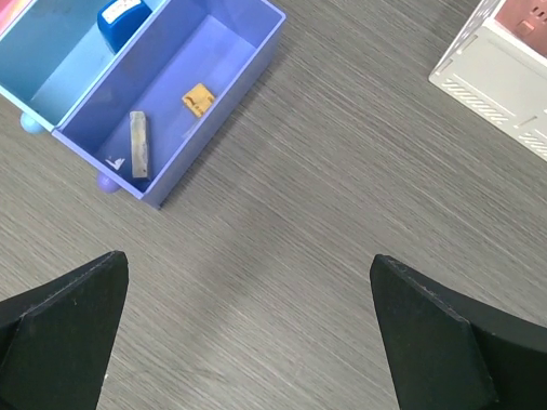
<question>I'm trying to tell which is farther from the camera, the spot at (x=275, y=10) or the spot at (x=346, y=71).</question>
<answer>the spot at (x=346, y=71)</answer>
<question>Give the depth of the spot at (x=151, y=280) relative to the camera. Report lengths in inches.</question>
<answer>13.4 inches</answer>
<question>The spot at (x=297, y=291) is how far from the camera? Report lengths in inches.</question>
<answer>13.7 inches</answer>
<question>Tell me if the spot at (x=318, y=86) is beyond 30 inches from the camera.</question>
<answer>no</answer>
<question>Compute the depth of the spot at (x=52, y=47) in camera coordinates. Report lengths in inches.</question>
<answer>13.0 inches</answer>
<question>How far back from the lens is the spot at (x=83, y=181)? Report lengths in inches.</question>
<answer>13.6 inches</answer>
